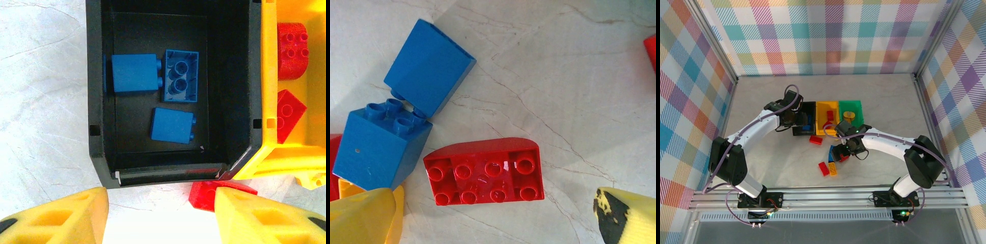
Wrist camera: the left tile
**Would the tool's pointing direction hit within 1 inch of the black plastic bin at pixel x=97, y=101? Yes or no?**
No.

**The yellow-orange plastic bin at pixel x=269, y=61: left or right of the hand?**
right

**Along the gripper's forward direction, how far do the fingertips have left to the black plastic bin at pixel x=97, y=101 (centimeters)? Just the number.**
5.1

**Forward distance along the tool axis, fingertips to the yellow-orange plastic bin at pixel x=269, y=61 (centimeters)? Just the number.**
7.8

